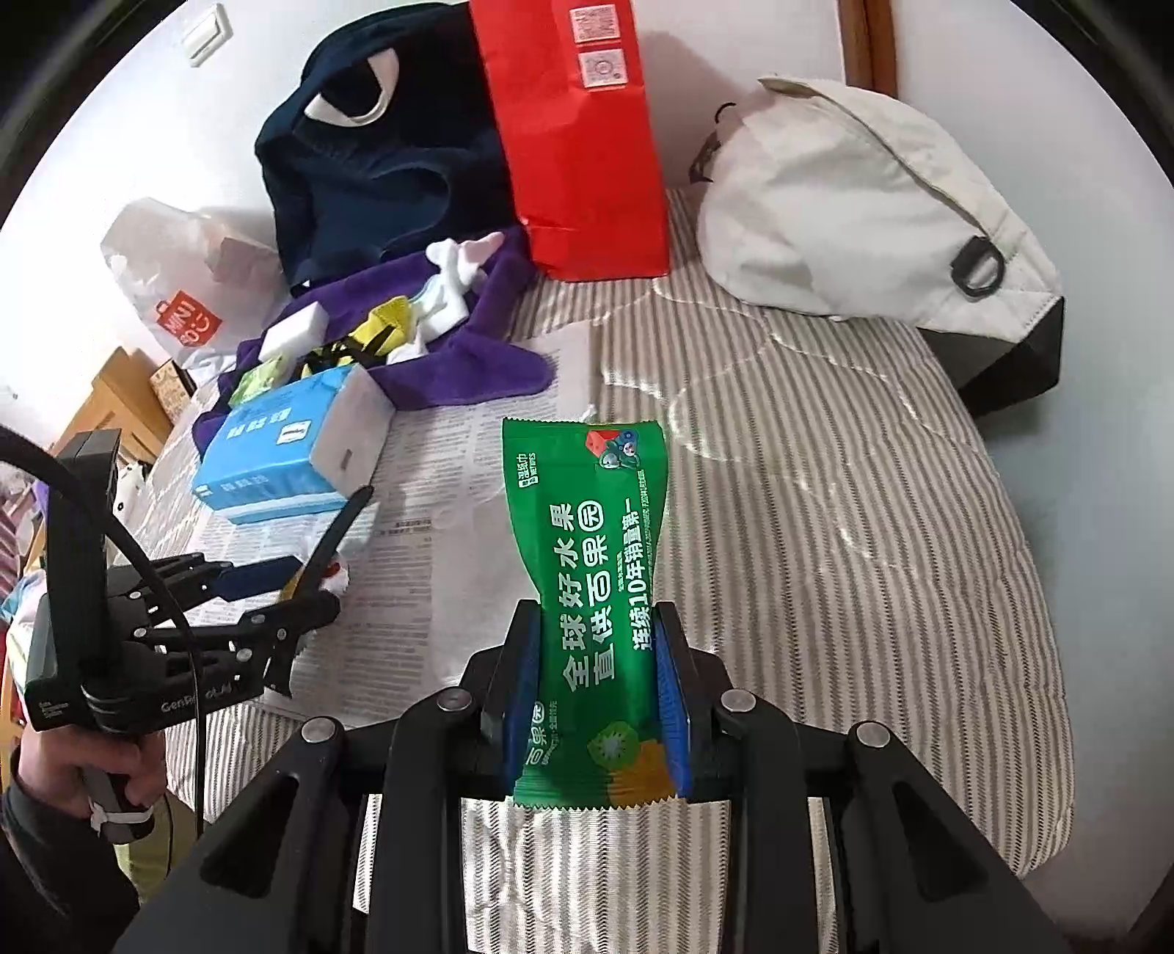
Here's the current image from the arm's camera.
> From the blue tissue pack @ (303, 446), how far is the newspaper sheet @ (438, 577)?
4 inches.
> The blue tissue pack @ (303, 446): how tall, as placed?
2 inches.
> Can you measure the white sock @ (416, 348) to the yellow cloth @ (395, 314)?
2 inches.
